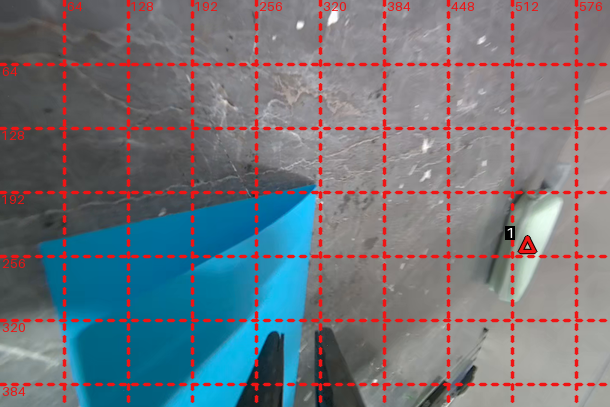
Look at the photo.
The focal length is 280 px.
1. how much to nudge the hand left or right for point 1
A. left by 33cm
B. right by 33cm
B
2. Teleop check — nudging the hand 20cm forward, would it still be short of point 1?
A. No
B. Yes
B
